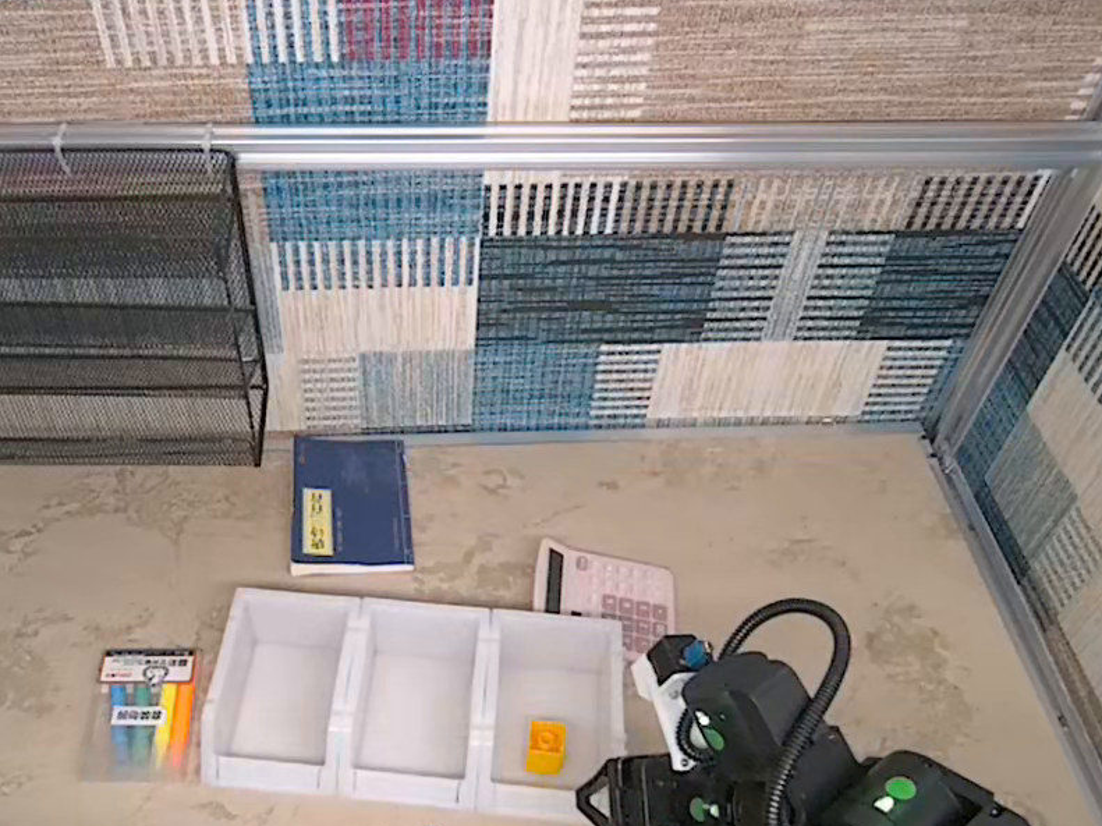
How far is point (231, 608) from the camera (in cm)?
98.6
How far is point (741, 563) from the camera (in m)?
1.12
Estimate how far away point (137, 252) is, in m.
1.07
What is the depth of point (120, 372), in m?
1.18
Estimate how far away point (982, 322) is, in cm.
112.7
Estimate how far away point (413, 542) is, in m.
1.13
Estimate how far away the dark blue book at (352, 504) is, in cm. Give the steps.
Endpoints: (293, 504), (410, 504)
Actual span ≈ 12.7 cm
Span in the image = 410 − 293 = 117 px
Focal length ≈ 1060 px
Depth = focal length × actual span ÷ span in the image = 1060 × 12.7 ÷ 117 = 115.1 cm
